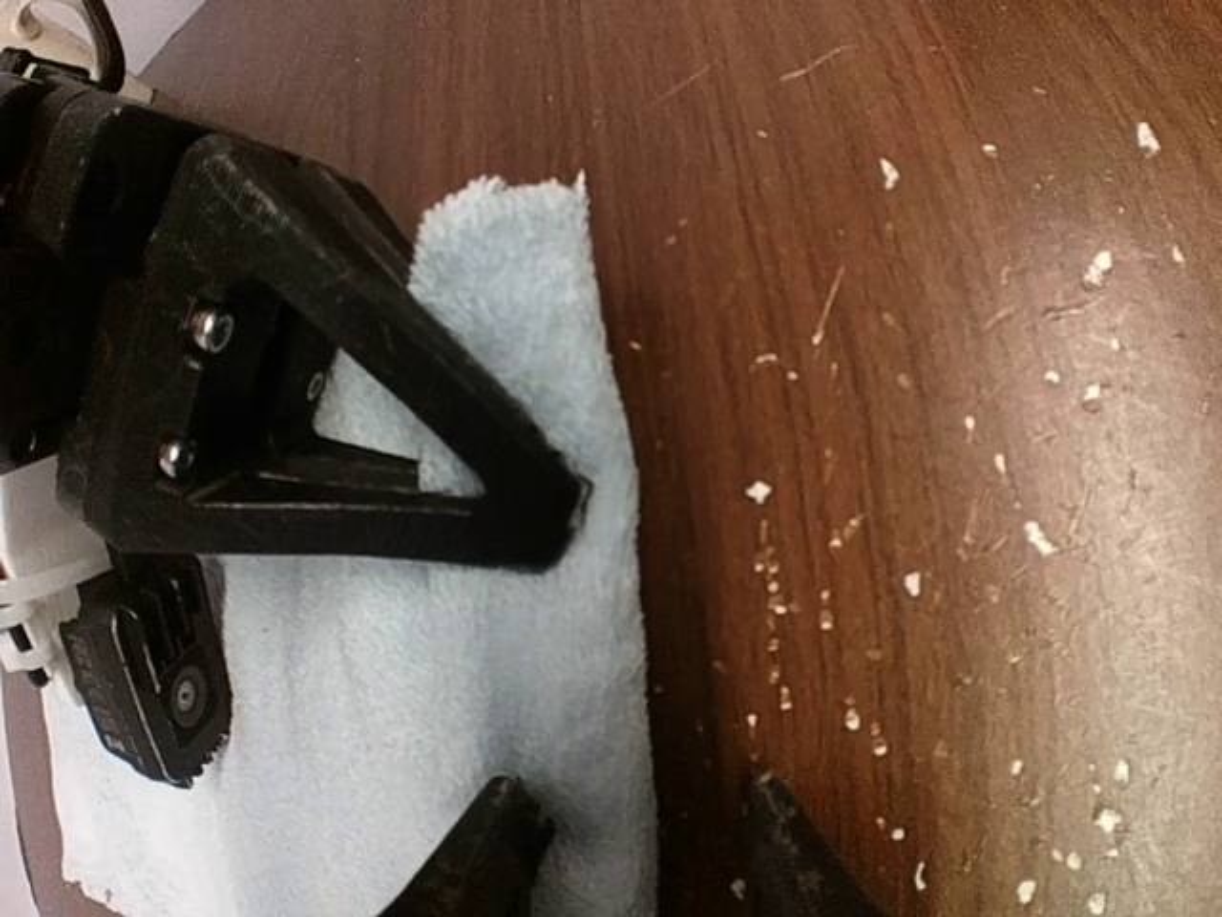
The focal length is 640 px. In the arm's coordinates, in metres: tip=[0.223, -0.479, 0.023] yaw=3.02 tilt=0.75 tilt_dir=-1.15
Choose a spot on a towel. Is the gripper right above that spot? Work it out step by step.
Towel: at (396, 682)
Going straight down, the gripper lands at: (633, 811)
Gap right in the image ~ -0.043 m
Gap up in the image ~ 0.018 m
Image right, in the arm's axes = (cos(yaw), sin(yaw)) = (cos(3.02), sin(3.02)) = (-0.993, 0.121)
Image up, in the arm's axes = (-sin(yaw), cos(yaw)) = (-0.121, -0.993)
Move = gap right * image right + gap up * image up = -0.043 * (-0.993, 0.121) + 0.018 * (-0.121, -0.993) = (0.041, -0.023) m
Target = tip + move = (0.223, -0.479) + (0.041, -0.023) = (0.264, -0.502) m
Length of the move = sqrt(0.041**2 + (-0.023)**2) = 0.047 m
Lined up (within 0.02 m)? 0.047 >= 0.02, so no
